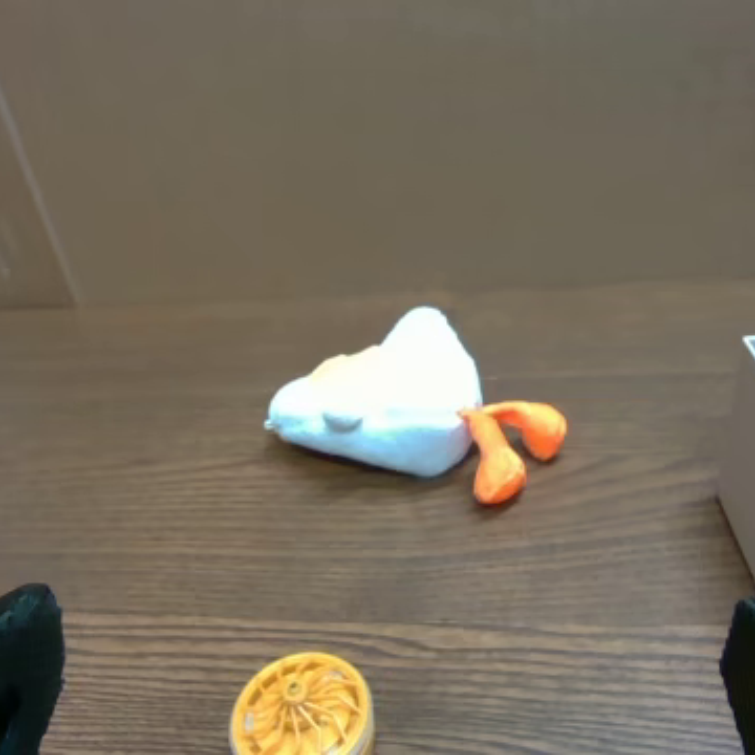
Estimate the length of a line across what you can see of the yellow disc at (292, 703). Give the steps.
Physical span ≈ 4.9 cm
Endpoints: (238, 703), (370, 703)
Span in pixels = 370 - 238 = 132 px
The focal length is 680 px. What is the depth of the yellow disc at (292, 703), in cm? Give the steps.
Distance = focal length · physical span / span in pixels = 680 · 4.9 / 132 = 25.2 cm
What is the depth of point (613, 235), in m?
0.576
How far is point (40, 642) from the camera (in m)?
0.089
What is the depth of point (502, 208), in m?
0.575
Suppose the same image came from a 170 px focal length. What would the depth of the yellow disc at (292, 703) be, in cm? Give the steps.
Distance = focal length · physical span / span in pixels = 170 · 4.9 / 132 = 6.3 cm
